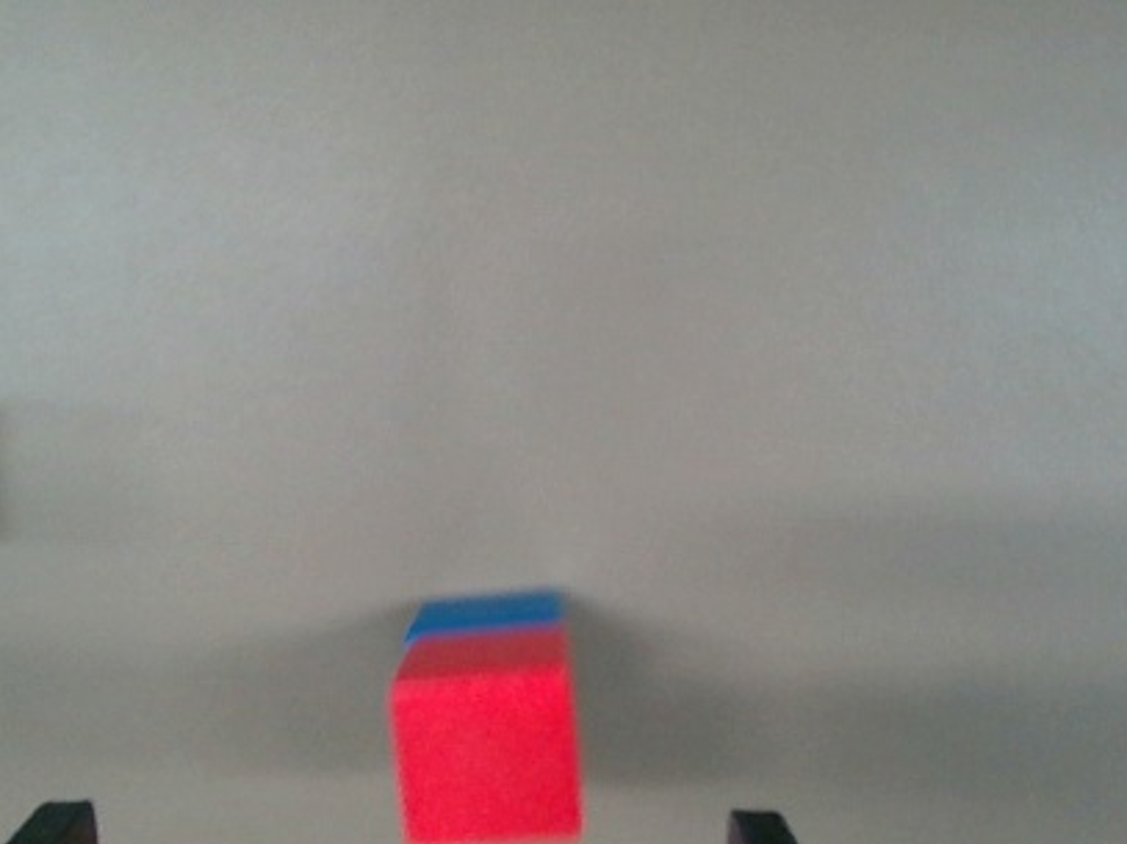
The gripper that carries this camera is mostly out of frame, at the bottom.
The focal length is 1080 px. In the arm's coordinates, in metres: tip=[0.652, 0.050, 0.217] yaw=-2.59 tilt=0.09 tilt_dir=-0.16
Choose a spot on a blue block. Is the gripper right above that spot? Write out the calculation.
Blue block: at (521, 607)
Where the gripper would land: (502, 580)
Error right in the picture ≈ 0.007 m
Error up in the picture ≈ -0.006 m
Picture right, in the arm's axes = (cos(yaw), sin(yaw)) = (cos(-2.59), sin(-2.59)) = (-0.852, -0.524)
Picture up, in the arm's axes = (-sin(yaw), cos(yaw)) = (0.524, -0.852)
Move = error right × picture right + error up × picture up = 0.007 × (-0.852, -0.524) + (-0.006) × (0.524, -0.852) = (-0.009, 0.001) m
Goal = tip + move = (0.652, 0.050) + (-0.009, 0.001) = (0.643, 0.051) m
Length of the move = √((-0.009)² + 0.001²) = 0.009 m
Lined up (within 0.02 m)? 0.009 < 0.02, so yes
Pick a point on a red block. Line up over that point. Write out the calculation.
Red block: at (477, 698)
Where the gripper would land: (502, 580)
Error right in the picture ≈ -0.002 m
Error up in the picture ≈ -0.016 m
Picture right, in the arm's axes = (cos(yaw), sin(yaw)) = (cos(-2.59), sin(-2.59)) = (-0.852, -0.524)
Picture up, in the arm's axes = (-sin(yaw), cos(yaw)) = (0.524, -0.852)
Move = error right × picture right + error up × picture up = -0.002 × (-0.852, -0.524) + (-0.016) × (0.524, -0.852) = (-0.007, 0.015) m
Goal = tip + move = (0.652, 0.050) + (-0.007, 0.015) = (0.645, 0.065) m
Length of the move = √((-0.007)² + 0.015²) = 0.017 m
Lined up before the move (within 0.02 m)? 0.017 < 0.02, so yes
